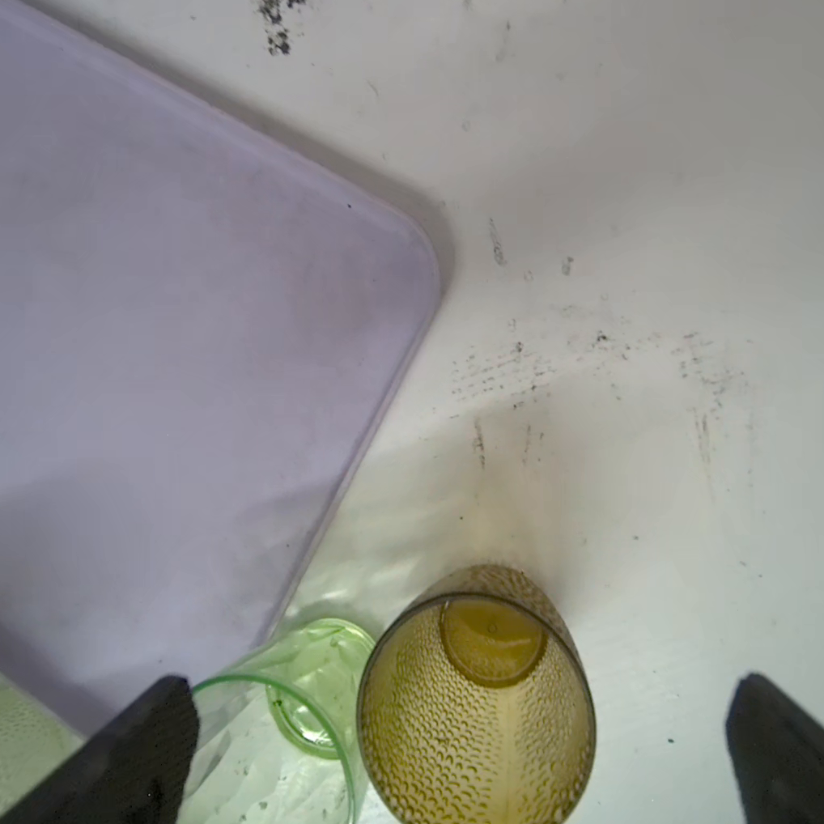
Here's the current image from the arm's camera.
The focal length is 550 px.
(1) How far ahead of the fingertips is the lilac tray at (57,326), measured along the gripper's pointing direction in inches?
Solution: 7.7 inches.
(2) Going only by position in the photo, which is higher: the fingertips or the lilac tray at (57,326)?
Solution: The lilac tray at (57,326).
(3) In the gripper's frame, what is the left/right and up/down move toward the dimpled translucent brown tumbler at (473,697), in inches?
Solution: Right: 0.3 inches; down: 4.9 inches.
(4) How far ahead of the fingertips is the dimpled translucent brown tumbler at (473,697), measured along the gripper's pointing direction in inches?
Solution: 3.5 inches.
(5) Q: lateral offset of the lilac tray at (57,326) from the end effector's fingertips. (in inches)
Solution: Left: 7.8 inches.
